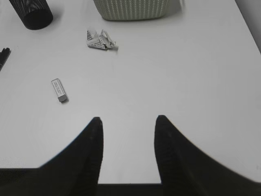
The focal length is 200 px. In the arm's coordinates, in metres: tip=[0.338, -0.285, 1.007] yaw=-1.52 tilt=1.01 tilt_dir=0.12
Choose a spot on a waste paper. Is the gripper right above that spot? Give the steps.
Waste paper: at (100, 40)
Going straight down, the gripper lands at: (142, 184)
Error right in the image ~ -0.080 m
Error up in the image ~ 0.299 m
Image right, in the arm's axes = (cos(yaw), sin(yaw)) = (cos(-1.52), sin(-1.52)) = (0.051, -0.999)
Image up, in the arm's axes = (-sin(yaw), cos(yaw)) = (0.999, 0.051)
Move = error right * image right + error up * image up = -0.080 * (0.051, -0.999) + 0.299 * (0.999, 0.051) = (0.295, 0.095) m
New position = tip + move = (0.338, -0.285) + (0.295, 0.095) = (0.633, -0.190) m
Distance to move = sqrt(0.295**2 + 0.095**2) = 0.310 m
Lined up (within 0.02 m)? 0.310 >= 0.02, so no
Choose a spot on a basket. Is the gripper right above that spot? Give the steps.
Basket: at (134, 10)
Going straight down, the gripper lands at: (142, 184)
Error right in the image ~ 0.001 m
Error up in the image ~ 0.357 m
Image right, in the arm's axes = (cos(yaw), sin(yaw)) = (cos(-1.52), sin(-1.52)) = (0.051, -0.999)
Image up, in the arm's axes = (-sin(yaw), cos(yaw)) = (0.999, 0.051)
Move = error right * image right + error up * image up = 0.001 * (0.051, -0.999) + 0.357 * (0.999, 0.051) = (0.357, 0.017) m
New position = tip + move = (0.338, -0.285) + (0.357, 0.017) = (0.695, -0.268) m
Distance to move = sqrt(0.357**2 + 0.017**2) = 0.357 m
Lined up (within 0.02 m)? 0.357 >= 0.02, so no
